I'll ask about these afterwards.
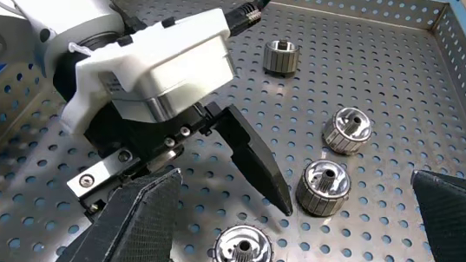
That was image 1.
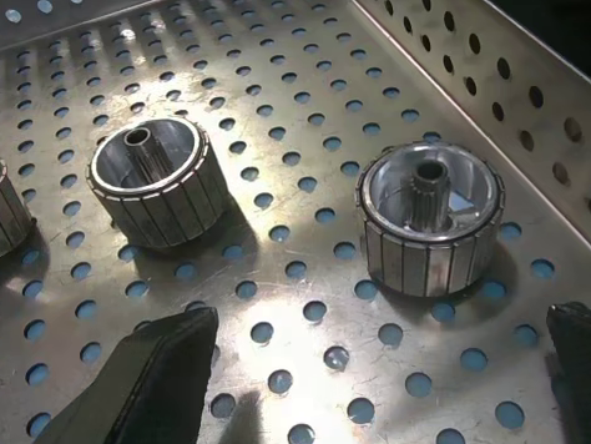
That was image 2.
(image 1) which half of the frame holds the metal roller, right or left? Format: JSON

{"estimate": "right"}

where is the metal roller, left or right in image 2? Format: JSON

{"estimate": "right"}

